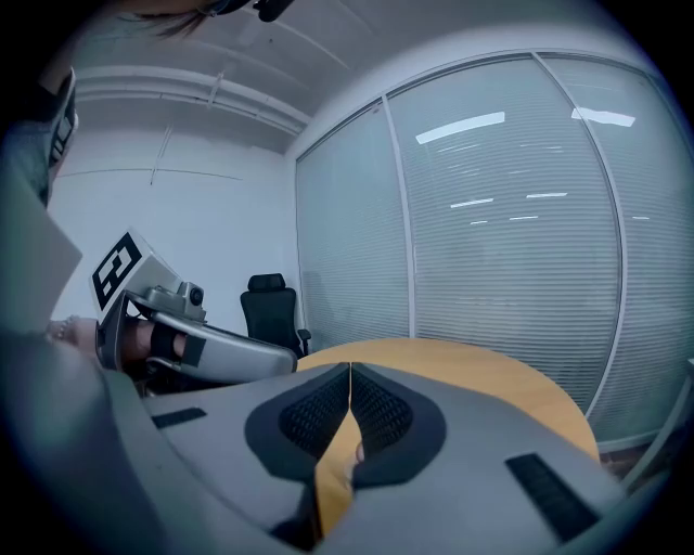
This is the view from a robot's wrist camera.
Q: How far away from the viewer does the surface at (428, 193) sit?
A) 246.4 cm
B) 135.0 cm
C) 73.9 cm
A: C
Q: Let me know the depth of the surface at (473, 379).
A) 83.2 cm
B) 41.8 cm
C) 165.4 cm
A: B
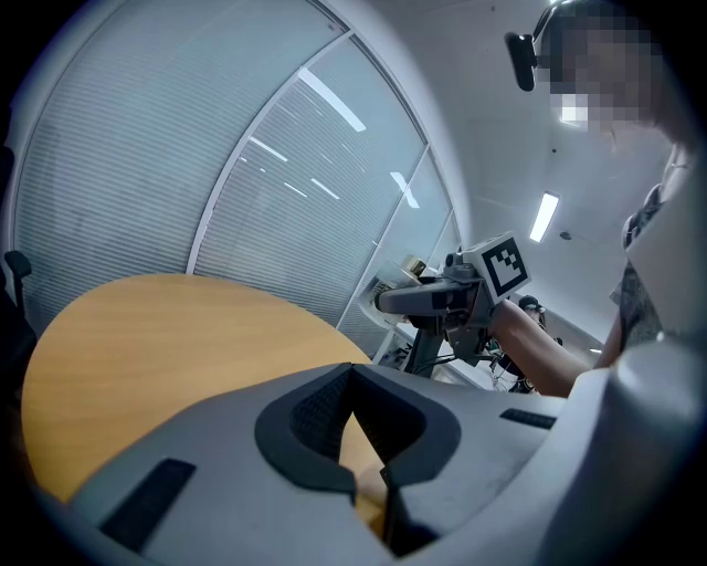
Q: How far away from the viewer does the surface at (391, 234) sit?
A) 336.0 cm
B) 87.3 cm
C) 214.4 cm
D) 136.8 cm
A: D
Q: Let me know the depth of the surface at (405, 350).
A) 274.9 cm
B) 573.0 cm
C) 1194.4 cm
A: A
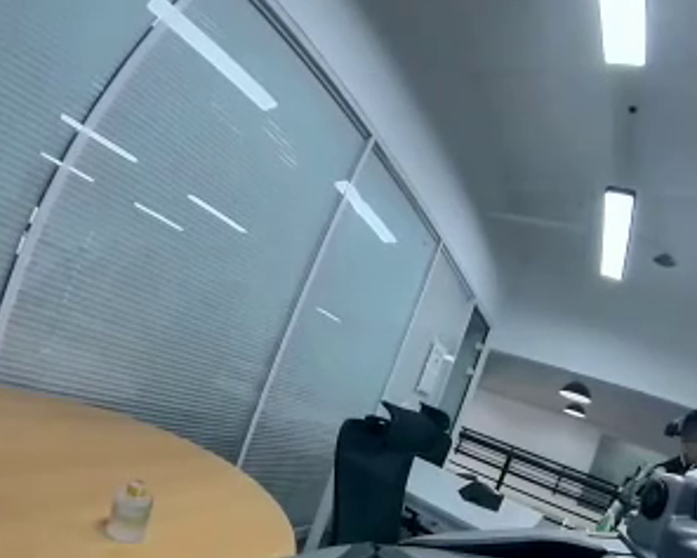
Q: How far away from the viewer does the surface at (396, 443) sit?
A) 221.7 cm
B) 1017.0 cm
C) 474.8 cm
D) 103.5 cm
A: D
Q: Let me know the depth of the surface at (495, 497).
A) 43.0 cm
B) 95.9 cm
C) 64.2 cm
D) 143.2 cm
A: D
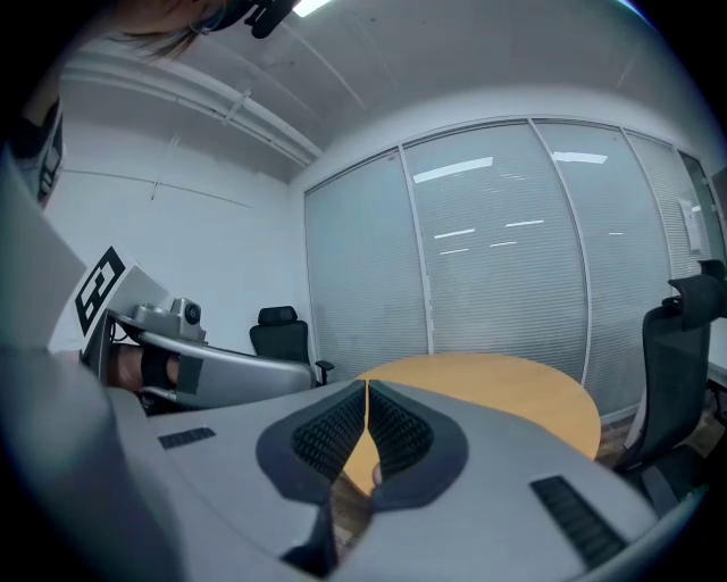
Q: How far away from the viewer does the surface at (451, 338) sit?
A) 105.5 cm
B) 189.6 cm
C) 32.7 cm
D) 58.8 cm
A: A
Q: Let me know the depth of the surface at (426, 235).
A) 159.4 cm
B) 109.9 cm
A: B
